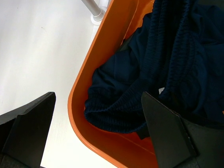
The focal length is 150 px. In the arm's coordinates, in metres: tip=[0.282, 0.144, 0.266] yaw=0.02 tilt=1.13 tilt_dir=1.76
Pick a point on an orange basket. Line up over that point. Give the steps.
Orange basket: pixel (106, 30)
Going straight down, the gripper lands at: (119, 100)
Offset right in the picture: about -0.021 m
Offset up in the picture: about 0.125 m
Picture right, in the arm's axes = (cos(yaw), sin(yaw)) = (cos(0.02), sin(0.02)) = (1.000, 0.020)
Picture up, in the arm's axes = (-sin(yaw), cos(yaw)) = (-0.020, 1.000)
Move = offset right * picture right + offset up * picture up = -0.021 * (1.000, 0.020) + 0.125 * (-0.020, 1.000) = (-0.024, 0.125) m
New position = tip + move = (0.282, 0.144) + (-0.024, 0.125) = (0.258, 0.269) m
Distance to move = sqrt((-0.024)^2 + 0.125^2) = 0.127 m
Already lined up (within 0.02 m)? 0.127 >= 0.02, so no
